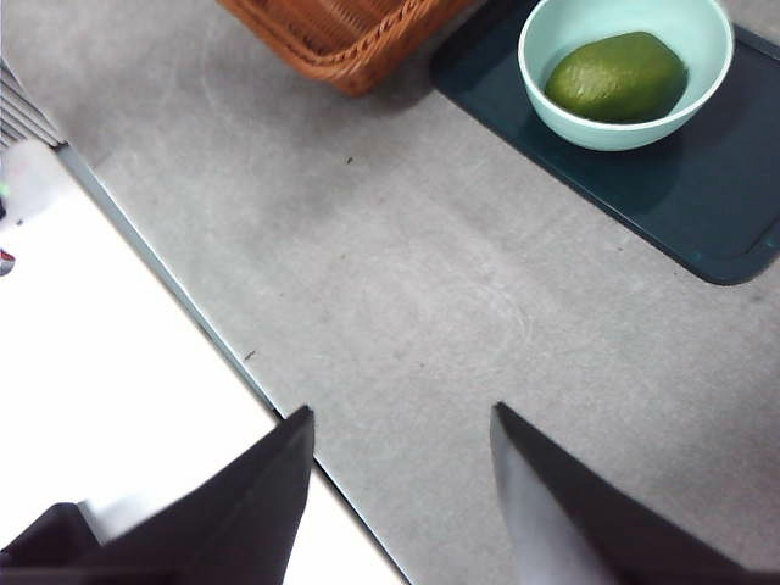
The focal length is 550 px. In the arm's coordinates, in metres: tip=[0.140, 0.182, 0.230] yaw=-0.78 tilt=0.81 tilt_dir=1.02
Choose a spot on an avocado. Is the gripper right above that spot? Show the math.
Avocado: at (616, 76)
Going straight down, the gripper lands at: (485, 488)
Gap right in the image ≈ 0.094 m
Gap up in the image ≈ 0.224 m
Image right, in the arm's axes = (cos(yaw), sin(yaw)) = (cos(-0.78), sin(-0.78)) = (0.711, -0.703)
Image up, in the arm's axes = (-sin(yaw), cos(yaw)) = (0.703, 0.711)
Move = gap right * image right + gap up * image up = 0.094 * (0.711, -0.703) + 0.224 * (0.703, 0.711) = (0.224, 0.093) m
Target = tip + move = (0.140, 0.182) + (0.224, 0.093) = (0.364, 0.275) m
Length of the move = sqrt(0.224^2 + 0.093^2) = 0.243 m
Lined up (within 0.02 m)? 0.243 >= 0.02, so no
